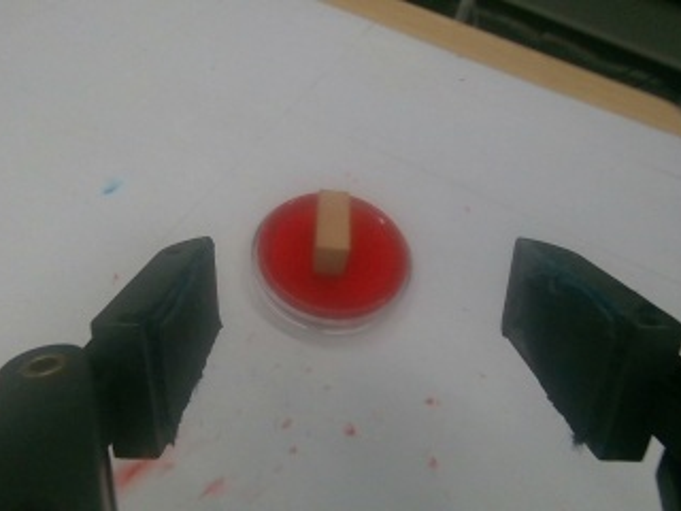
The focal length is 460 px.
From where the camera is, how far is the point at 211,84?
317 mm

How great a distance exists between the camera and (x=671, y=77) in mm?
1540

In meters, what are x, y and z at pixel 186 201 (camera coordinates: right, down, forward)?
(-0.086, -0.030, 0.254)

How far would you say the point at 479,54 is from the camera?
16.90 inches

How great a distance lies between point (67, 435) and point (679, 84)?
6.248ft

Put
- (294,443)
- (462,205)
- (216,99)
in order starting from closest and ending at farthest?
(294,443) → (462,205) → (216,99)

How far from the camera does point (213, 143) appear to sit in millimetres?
283

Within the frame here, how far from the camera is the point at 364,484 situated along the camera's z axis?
0.603 feet

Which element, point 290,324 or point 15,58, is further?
point 15,58

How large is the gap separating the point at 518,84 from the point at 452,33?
0.353 ft

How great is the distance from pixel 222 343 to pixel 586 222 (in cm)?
23.3

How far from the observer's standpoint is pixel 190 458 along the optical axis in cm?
17.9

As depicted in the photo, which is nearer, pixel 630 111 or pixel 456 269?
pixel 456 269

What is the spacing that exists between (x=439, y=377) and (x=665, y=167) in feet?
0.84

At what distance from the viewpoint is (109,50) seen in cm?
32.2

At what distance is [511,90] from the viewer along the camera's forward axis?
0.37 metres

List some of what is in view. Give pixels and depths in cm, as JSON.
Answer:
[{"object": "dish", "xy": [333, 299], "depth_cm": 21.3}, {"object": "block", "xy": [333, 231], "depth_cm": 20.8}]

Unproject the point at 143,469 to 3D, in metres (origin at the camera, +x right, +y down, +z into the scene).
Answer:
(-0.075, 0.082, 0.174)
